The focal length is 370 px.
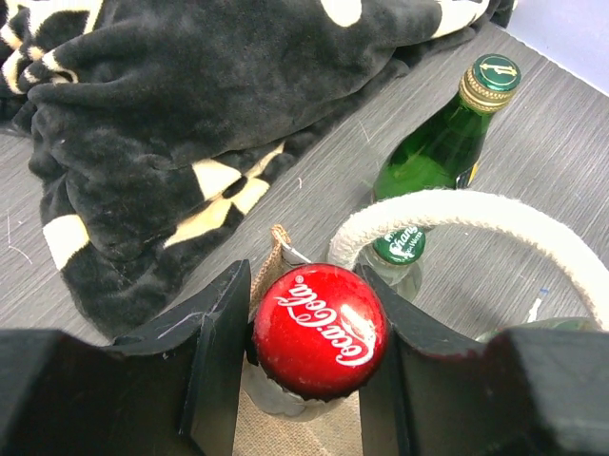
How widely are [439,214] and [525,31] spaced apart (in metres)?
0.543

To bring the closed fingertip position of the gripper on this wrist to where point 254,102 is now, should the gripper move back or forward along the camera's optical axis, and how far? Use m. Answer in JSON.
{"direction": "forward", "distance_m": 0.137}

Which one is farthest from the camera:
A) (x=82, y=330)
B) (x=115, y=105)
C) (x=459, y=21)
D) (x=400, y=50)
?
(x=400, y=50)

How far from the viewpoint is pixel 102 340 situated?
31.0 cm

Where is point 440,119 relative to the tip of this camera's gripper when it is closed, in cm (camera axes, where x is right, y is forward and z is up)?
(8.6, 8.0, 8.5)

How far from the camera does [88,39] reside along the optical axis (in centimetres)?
26.8

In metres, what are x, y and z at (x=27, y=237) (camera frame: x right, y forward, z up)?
(-0.254, 0.338, -0.007)

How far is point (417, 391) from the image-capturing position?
6.2 centimetres

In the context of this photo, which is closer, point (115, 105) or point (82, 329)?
point (115, 105)

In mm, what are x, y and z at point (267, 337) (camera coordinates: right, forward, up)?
(-8, 84, -24)

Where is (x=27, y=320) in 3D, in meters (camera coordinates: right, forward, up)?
(-0.236, 0.313, -0.077)

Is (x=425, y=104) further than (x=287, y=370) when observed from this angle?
Yes

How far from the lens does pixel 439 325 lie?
87mm

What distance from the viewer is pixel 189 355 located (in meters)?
0.071

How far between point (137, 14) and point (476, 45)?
379 millimetres

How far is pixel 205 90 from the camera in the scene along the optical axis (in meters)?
0.263

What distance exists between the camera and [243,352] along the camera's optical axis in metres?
0.133

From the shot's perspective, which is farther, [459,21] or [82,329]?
[459,21]

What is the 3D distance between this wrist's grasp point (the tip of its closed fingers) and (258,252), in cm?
19.8

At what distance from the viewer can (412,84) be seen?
0.419 meters

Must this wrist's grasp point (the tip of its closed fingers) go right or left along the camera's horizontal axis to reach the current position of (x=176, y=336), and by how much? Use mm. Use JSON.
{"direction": "left", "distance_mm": 24}

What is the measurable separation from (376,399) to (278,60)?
0.866ft

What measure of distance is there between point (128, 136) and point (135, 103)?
34 mm

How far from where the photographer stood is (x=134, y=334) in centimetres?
7.7

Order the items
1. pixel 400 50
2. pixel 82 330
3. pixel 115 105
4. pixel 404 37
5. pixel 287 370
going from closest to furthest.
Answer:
pixel 287 370, pixel 115 105, pixel 82 330, pixel 404 37, pixel 400 50

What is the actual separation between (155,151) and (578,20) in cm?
51.9

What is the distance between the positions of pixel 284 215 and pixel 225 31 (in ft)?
0.534
